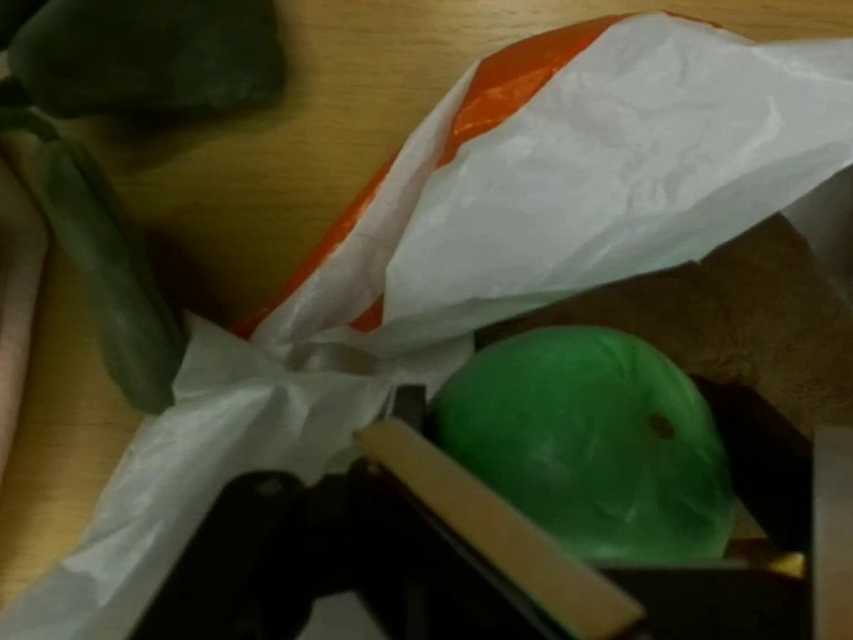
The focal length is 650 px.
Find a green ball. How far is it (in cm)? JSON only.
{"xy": [571, 416], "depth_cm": 12.9}
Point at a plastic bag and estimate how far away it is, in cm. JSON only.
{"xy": [662, 130], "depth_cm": 15.7}
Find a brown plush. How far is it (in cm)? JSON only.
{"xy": [741, 313], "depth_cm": 18.9}
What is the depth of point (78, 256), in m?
0.18
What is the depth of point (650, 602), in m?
0.09
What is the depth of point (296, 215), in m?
0.23
